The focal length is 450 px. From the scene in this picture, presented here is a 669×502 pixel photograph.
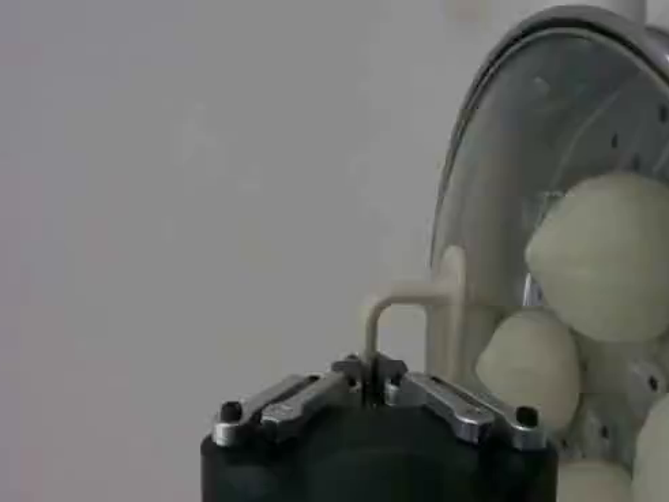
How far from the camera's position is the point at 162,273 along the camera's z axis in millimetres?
519

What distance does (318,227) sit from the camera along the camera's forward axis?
51.6cm

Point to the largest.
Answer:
(615, 254)

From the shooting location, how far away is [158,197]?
51.0 centimetres

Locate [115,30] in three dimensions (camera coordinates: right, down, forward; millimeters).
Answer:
(-238, -239, 490)

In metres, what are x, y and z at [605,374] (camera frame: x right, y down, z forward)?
(0.137, 0.062, 0.222)

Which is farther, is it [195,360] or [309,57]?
[195,360]

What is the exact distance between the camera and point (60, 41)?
0.490m

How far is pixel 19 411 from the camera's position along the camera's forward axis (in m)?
0.525

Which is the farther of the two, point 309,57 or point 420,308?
point 420,308

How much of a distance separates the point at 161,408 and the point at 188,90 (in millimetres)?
368

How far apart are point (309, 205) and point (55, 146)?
0.945 feet

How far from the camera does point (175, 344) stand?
1.736ft

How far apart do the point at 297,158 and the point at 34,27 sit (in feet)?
1.030

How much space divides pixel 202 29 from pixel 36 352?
40.9cm

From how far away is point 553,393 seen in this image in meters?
0.242

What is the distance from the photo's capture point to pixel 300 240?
1.700ft
